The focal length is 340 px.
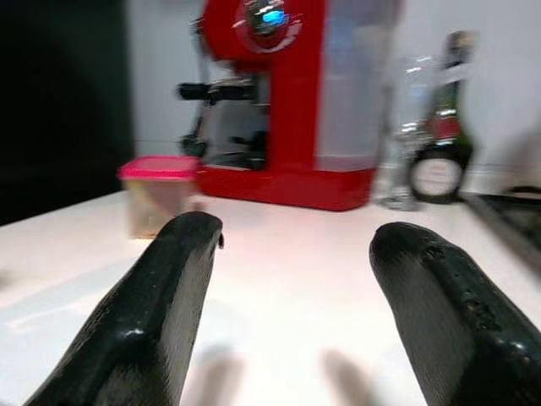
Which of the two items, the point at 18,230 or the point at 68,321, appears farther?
the point at 18,230

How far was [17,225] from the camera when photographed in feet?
1.16

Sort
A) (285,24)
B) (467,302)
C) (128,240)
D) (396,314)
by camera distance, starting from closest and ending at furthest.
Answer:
(467,302) < (396,314) < (128,240) < (285,24)

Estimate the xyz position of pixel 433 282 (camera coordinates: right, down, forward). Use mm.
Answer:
(34, 17, 70)

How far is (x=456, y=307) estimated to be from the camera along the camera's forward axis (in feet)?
0.20

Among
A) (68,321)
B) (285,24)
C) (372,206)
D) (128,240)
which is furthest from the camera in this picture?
(372,206)

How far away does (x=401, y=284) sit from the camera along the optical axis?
0.279ft

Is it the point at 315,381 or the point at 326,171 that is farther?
the point at 326,171

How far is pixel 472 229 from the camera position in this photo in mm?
413

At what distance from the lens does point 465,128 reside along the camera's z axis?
49.5 centimetres

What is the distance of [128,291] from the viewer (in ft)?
0.21

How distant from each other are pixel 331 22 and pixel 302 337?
1.164 ft

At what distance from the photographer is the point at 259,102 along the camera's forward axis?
53.7 centimetres

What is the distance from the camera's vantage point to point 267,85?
1.473 feet

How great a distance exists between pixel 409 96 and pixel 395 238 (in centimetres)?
52.4

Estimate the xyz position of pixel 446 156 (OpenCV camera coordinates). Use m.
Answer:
(0.260, -0.060, 0.490)

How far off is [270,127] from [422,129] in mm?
219

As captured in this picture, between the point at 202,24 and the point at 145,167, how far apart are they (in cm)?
23.4

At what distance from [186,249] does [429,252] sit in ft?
0.18

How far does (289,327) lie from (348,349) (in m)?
0.04

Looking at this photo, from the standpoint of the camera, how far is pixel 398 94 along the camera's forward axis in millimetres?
538

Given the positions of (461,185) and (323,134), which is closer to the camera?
(323,134)

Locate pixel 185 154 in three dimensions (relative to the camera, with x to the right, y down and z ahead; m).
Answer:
(-0.132, -0.071, 0.549)
